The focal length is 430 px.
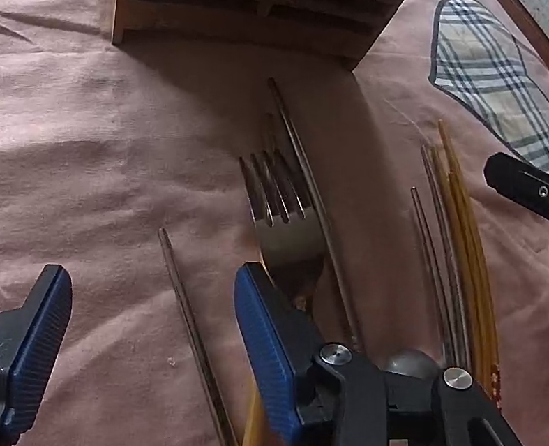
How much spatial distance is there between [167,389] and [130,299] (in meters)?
0.03

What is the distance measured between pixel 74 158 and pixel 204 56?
84 mm

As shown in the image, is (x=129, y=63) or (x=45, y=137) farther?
(x=129, y=63)

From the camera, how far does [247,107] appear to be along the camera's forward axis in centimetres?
18.9

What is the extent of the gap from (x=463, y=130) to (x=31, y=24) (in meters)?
0.26

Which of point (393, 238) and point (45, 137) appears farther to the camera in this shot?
point (393, 238)

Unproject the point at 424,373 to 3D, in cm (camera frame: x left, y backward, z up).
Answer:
(-6.7, -17.0, -6.4)

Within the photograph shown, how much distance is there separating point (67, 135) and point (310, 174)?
0.333 ft

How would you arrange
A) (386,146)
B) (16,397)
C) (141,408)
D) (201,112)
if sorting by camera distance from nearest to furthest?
1. (16,397)
2. (141,408)
3. (201,112)
4. (386,146)

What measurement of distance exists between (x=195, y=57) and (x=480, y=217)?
7.08 inches

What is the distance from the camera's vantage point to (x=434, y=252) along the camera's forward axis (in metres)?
0.20

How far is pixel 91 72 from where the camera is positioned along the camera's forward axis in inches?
6.38

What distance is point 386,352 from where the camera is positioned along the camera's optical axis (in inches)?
6.59

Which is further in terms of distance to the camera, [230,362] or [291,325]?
[230,362]

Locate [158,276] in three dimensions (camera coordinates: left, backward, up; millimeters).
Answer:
(38, -141, -18)

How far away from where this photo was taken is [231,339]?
143 millimetres

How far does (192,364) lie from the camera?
0.13m

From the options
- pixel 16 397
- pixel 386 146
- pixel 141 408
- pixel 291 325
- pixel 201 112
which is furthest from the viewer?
pixel 386 146

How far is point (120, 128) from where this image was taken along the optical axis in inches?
6.17

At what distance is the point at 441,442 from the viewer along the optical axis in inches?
2.78

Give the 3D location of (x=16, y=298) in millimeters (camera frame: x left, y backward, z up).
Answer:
(78, -115, -26)

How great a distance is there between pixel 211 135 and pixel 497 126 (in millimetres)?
223

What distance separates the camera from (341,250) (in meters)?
0.18
